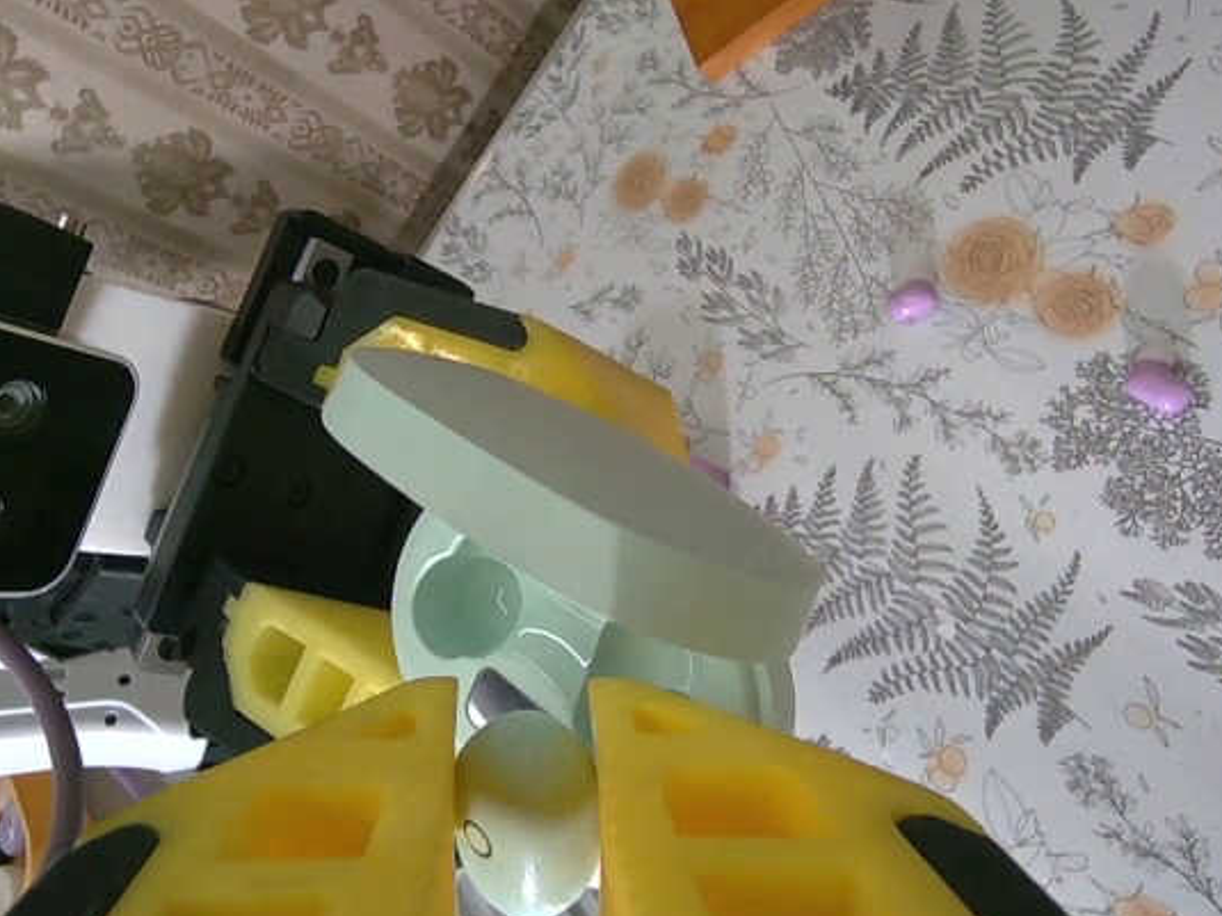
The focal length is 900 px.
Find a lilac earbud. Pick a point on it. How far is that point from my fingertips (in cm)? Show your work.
Where the fingertips would meet: at (525, 720), depth ≈ 9.3 cm
Lilac earbud: at (1154, 382), depth ≈ 32.4 cm
Forward = object depth - fingertip depth = 32.4 - 9.3 = 23.1 cm
Right of the fingertips ≈ 23.5 cm
Down from the fingertips ≈ -3.5 cm
Straight-line distance = sqrt(forward^2 + right^2 + down^2) = sqrt(23.1^2 + 23.5^2 + (-3.5)^2) = 33.1 cm
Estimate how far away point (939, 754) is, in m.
0.348
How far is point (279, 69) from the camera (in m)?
0.631
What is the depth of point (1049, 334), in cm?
36.6
